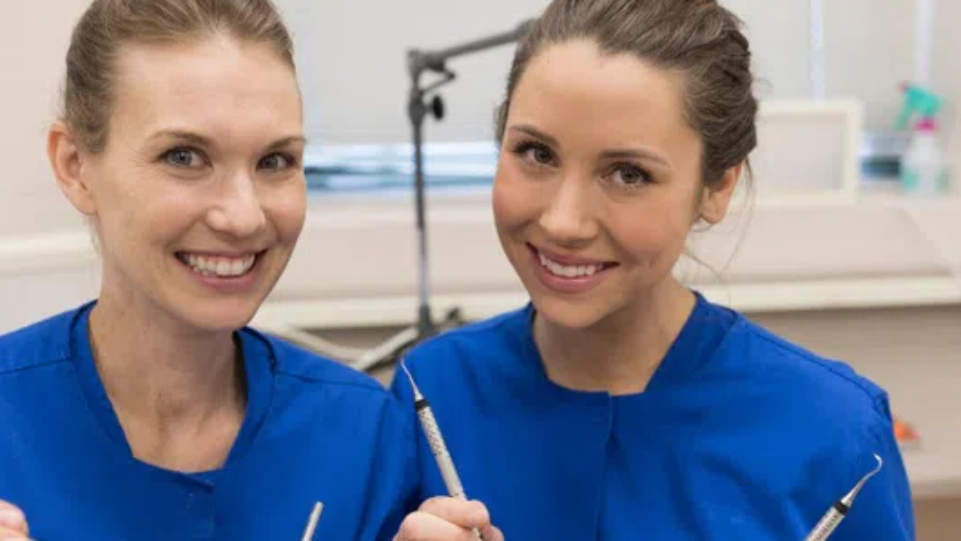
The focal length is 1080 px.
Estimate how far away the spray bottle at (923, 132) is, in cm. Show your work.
Endpoints: (920, 84), (922, 195)
Actual size ≈ 22.3 cm
Apparent size = √((922 − 920)² + (195 − 84)²) = 111 px
Depth = focal length × actual size ÷ apparent size = 1080 × 22.3 ÷ 111 = 217.0 cm
